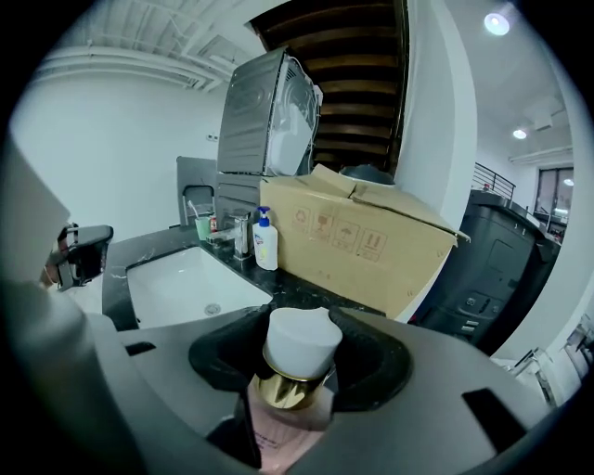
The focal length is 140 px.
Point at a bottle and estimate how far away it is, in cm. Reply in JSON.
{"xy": [264, 233], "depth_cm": 39.8}
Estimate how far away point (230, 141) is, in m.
0.76
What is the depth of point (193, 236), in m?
0.58
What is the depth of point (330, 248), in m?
0.34
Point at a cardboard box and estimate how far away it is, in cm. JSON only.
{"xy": [372, 245], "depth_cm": 28.2}
